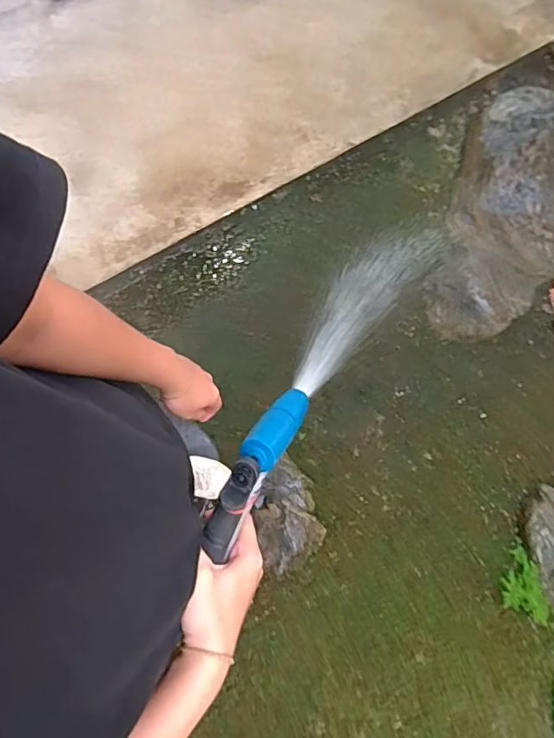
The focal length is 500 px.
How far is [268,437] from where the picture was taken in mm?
407

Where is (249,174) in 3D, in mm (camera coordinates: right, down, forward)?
(-76, -538, 1348)

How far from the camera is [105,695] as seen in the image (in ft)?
0.87

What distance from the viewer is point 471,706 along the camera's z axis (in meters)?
0.98

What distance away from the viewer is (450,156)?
1.42m

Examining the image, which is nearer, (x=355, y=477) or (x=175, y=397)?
(x=175, y=397)

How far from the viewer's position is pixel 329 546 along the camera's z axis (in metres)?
1.14

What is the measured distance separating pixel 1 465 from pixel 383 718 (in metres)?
1.03

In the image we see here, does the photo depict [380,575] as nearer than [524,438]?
Yes

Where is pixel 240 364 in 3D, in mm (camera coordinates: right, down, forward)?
(-95, -15, 1269)

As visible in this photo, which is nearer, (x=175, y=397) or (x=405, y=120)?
(x=175, y=397)

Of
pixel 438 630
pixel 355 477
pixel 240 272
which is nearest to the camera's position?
pixel 438 630

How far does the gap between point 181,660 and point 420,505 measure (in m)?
0.91

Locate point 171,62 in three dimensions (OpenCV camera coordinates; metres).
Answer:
(-0.306, -0.890, 1.387)

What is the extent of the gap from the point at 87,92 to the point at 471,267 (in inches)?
45.22

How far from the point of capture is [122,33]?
4.555ft

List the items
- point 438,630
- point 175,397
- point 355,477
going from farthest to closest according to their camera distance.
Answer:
point 355,477
point 438,630
point 175,397

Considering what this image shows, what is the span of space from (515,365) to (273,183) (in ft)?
2.60

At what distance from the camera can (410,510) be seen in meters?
1.17

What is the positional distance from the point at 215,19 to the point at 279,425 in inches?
58.46

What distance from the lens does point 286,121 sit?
140.3 centimetres

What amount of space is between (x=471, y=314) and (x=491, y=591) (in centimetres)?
62.3

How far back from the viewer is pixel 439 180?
55.13 inches
